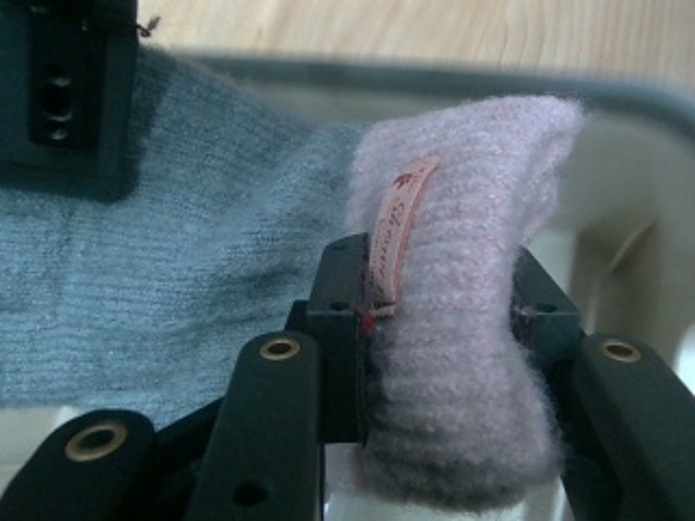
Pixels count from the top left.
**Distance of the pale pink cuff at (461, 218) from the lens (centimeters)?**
8.3 centimeters

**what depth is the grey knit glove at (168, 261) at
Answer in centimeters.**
11.7 centimeters

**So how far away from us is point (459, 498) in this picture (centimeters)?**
7.7 centimeters

